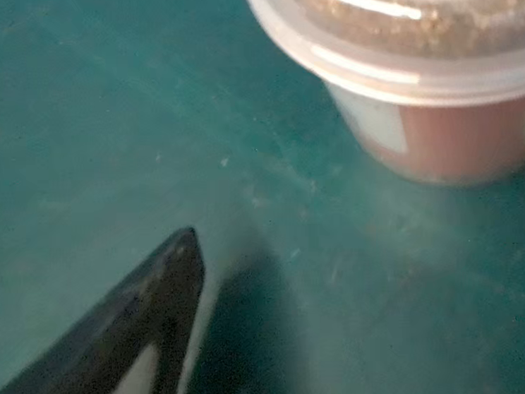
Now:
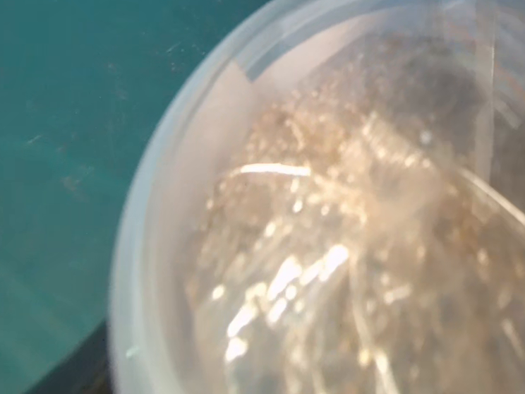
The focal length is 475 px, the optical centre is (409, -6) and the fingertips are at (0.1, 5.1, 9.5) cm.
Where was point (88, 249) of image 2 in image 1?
[177, 20]
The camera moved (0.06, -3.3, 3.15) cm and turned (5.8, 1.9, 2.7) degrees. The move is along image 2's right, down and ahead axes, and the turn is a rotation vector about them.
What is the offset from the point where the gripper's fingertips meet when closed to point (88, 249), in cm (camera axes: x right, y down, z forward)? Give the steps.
Same point in image 1: (177, 20)
Lens distortion: small, but non-square pixels can throw off triangulation
Depth by eye ≈ 12.2 cm
Right of the camera ≈ -8.3 cm
Down from the camera ≈ 6.1 cm
Offset = (right, down, depth) - fingertips = (-8.3, 6.1, 12.2) - (0.1, 5.1, 9.5) = (-8.4, 1.0, 2.7) cm
Between the fingers? no
